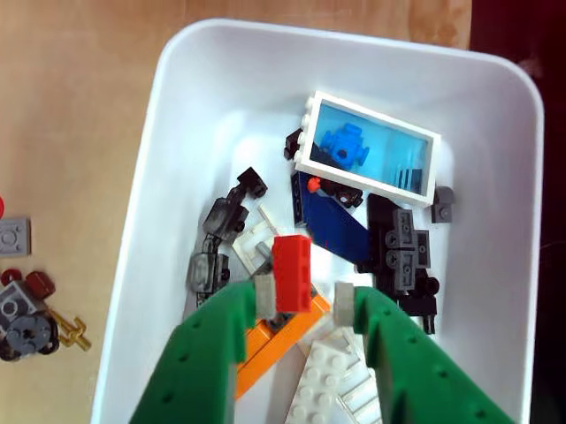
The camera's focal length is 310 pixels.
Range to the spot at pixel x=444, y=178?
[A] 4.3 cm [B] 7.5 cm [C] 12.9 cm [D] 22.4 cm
D
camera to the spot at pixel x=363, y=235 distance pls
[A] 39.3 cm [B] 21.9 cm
B
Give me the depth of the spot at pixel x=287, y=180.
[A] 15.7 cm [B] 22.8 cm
B
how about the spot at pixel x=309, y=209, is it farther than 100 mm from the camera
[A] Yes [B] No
A
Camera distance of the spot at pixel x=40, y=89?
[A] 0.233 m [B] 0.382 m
A
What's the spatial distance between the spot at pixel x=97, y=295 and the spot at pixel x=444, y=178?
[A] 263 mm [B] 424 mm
A
